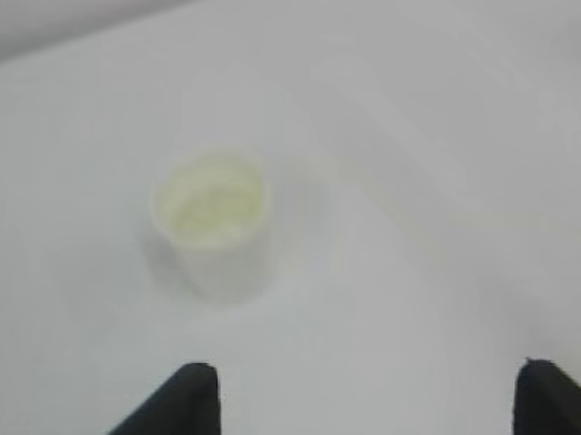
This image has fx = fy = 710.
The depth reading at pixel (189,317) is 45.5 cm.
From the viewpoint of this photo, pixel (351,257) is 47.2 cm away.
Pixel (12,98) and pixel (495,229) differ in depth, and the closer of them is pixel (495,229).
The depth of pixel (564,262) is 45.4 cm.
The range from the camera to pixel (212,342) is 44.3 cm.
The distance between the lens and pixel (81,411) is 42.3 cm.
